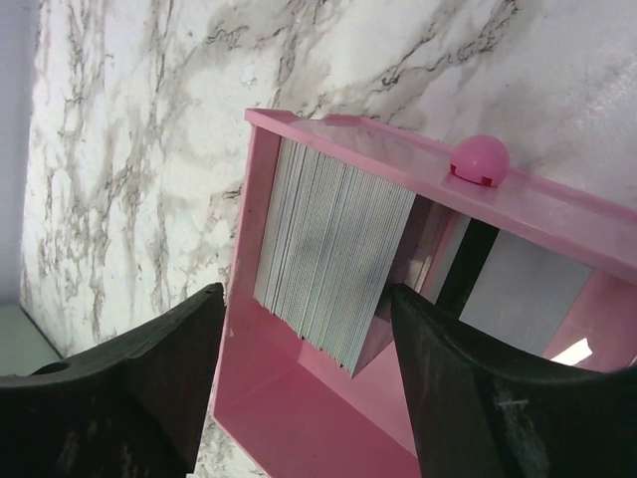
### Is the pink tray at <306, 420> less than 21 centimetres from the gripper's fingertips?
Yes

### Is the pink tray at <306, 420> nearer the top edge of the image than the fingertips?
No

